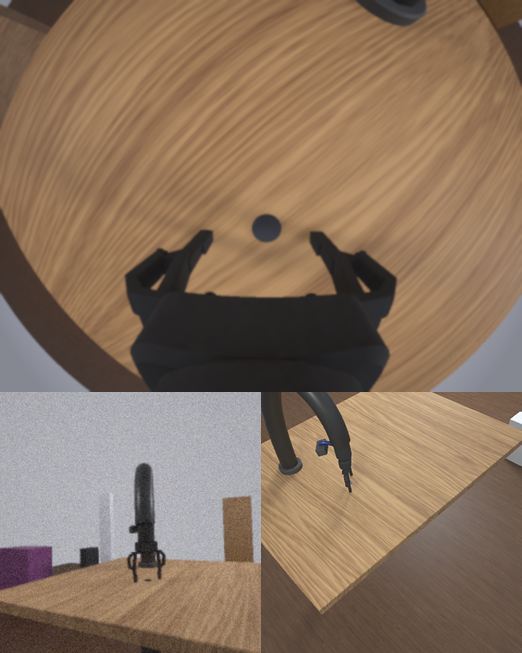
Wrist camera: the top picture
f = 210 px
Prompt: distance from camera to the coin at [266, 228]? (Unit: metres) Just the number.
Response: 0.160

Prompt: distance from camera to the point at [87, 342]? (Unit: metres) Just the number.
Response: 1.295

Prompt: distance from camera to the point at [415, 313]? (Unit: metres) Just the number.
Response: 0.188

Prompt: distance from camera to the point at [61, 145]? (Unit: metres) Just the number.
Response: 0.146

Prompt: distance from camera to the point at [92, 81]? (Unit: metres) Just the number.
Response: 0.135

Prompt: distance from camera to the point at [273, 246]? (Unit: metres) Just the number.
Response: 0.165

